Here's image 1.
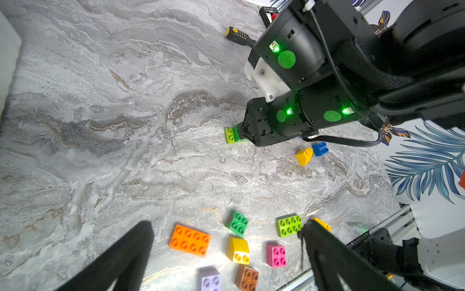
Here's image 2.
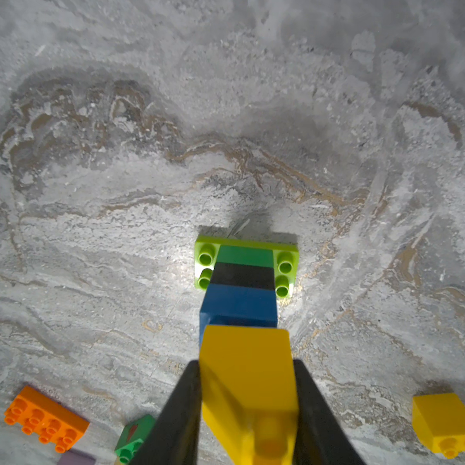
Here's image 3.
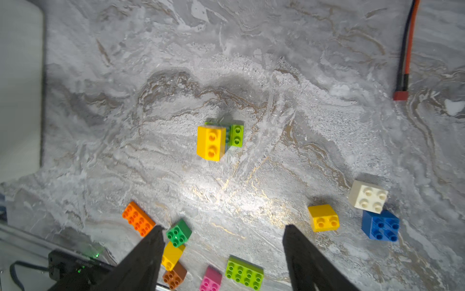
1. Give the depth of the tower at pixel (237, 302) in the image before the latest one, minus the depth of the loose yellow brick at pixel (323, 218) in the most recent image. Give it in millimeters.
-115
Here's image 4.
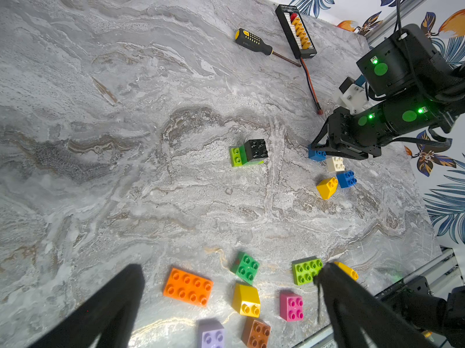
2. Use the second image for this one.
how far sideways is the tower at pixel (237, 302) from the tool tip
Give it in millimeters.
5 to the left
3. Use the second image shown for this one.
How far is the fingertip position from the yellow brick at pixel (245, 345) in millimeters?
15
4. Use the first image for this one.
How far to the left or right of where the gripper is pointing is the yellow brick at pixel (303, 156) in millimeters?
189 to the right
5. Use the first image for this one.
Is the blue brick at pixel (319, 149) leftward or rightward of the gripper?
right
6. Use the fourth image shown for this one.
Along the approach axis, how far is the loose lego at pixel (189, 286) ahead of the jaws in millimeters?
107
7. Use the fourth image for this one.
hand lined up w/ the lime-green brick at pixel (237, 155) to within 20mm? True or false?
false
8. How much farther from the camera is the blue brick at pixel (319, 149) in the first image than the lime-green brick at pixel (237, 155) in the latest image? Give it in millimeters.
87
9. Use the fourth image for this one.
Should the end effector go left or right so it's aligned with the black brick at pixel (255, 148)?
right
